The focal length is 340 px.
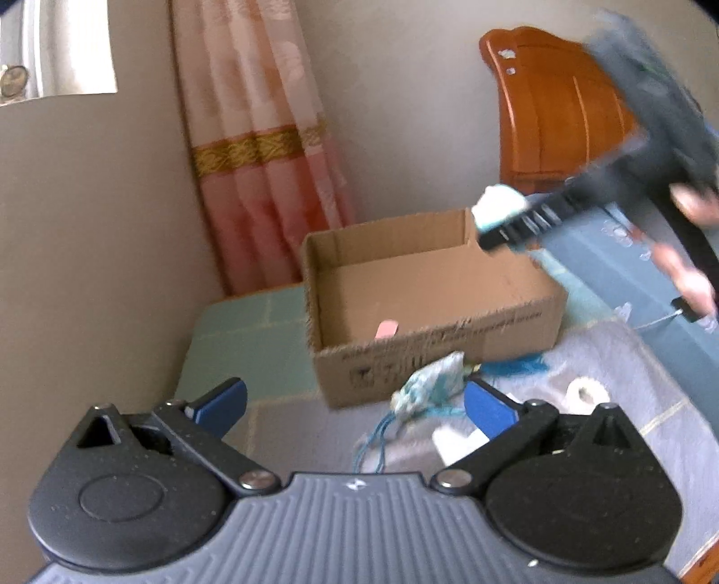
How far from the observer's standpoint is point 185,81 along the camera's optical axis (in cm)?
50.7

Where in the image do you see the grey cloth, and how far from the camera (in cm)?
(628, 359), 27.8 cm

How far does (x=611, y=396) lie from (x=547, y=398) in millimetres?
81

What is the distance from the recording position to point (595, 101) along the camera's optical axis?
874mm

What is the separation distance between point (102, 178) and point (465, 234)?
513mm

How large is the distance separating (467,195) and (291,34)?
34.18 inches

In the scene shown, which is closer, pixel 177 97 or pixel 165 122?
pixel 165 122

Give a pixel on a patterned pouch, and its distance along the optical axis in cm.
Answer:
(432, 381), 27.6 cm

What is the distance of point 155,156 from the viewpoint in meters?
0.432

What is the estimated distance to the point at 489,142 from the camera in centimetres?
107.2

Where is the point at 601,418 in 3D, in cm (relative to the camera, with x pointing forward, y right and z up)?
(7.3, 7.1, -3.3)

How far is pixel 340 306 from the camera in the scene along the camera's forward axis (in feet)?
1.357

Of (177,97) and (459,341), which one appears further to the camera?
(177,97)

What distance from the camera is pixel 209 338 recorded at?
0.420 m

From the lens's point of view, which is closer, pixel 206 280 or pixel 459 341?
pixel 459 341

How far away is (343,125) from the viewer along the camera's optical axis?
3.196 feet

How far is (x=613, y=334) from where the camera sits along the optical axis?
31.3 centimetres

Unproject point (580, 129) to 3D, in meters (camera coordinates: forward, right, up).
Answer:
(0.909, 0.831, 0.641)

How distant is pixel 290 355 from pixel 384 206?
886 millimetres
